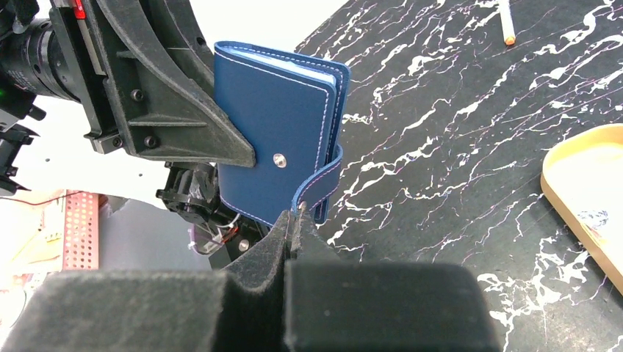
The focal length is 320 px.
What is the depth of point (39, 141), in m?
0.430
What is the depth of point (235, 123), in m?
0.181
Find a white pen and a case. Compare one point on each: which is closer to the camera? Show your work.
White pen: pixel (505, 20), depth: about 46.3 cm
Case: pixel (275, 147), depth: about 17.5 cm
Comparison: 17.5 < 46.3
Answer: case
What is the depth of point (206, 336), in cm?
3.1
